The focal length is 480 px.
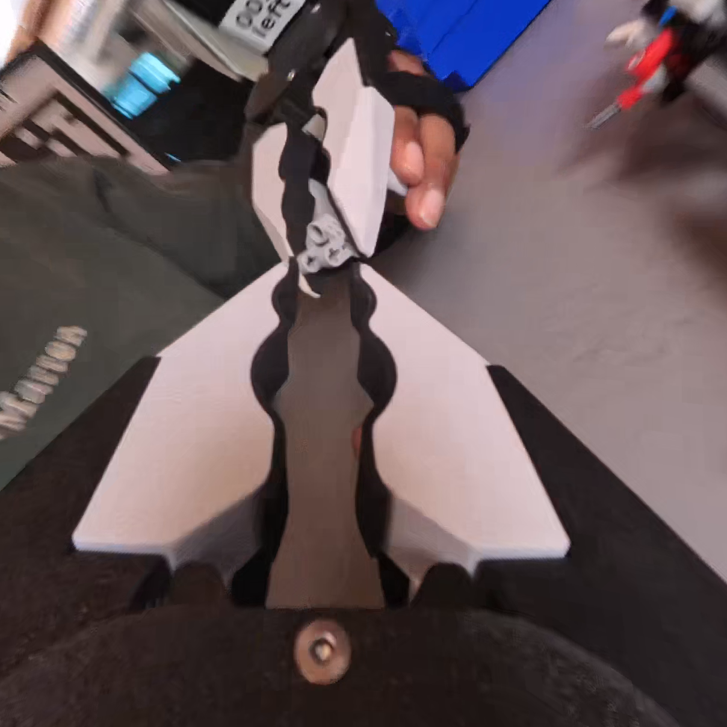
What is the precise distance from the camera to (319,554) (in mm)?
230

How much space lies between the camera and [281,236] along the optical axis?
0.171 meters

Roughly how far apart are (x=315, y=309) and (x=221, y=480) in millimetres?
332

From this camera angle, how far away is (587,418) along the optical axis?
17.4 cm

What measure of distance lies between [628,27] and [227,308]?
31.5 cm

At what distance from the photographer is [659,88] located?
0.615 ft

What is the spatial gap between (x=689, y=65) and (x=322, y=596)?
25.4 cm

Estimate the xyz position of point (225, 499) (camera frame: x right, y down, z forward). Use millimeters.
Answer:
(-20, 19, 70)

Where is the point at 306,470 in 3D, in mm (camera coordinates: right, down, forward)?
(-33, 57, 274)

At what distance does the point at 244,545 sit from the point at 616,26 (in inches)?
15.14

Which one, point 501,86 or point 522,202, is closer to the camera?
point 522,202

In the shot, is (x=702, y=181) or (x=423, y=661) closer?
(x=423, y=661)

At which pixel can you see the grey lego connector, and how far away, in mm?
[322, 247], 157 mm

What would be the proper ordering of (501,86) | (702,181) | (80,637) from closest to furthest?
(80,637)
(702,181)
(501,86)

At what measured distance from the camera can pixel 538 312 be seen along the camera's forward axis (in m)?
0.216

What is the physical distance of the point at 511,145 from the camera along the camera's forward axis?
1.044 feet

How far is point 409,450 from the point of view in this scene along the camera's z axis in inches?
3.11

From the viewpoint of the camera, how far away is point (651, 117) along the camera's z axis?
23.4 centimetres
